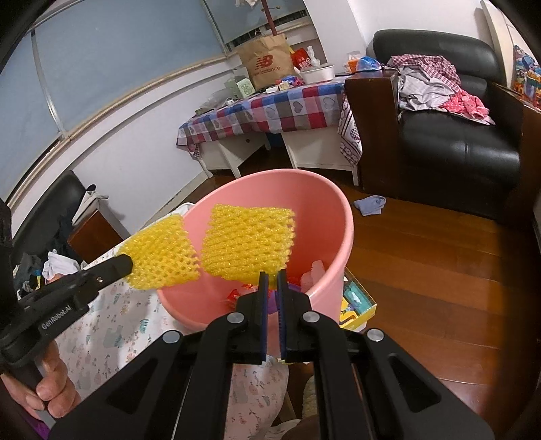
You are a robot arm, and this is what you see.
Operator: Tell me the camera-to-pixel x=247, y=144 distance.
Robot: 151.7 cm
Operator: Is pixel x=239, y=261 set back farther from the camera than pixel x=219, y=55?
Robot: Nope
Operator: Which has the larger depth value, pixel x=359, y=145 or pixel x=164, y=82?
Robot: Pixel x=164, y=82
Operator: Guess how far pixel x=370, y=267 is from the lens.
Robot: 65.3 cm
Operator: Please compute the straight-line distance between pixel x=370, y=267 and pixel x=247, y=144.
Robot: 126.6 cm
